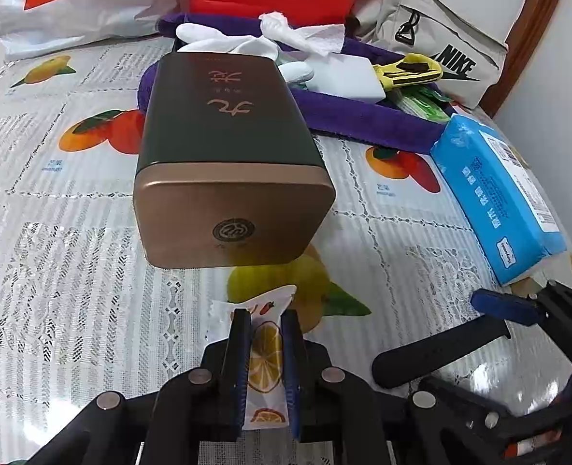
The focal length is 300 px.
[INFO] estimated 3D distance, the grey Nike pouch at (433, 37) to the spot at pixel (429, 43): 0.6 inches.
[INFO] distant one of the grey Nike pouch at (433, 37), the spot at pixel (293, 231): The grey Nike pouch at (433, 37).
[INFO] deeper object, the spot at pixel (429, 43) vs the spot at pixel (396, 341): The spot at pixel (429, 43).
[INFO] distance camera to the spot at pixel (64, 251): 4.9 inches.
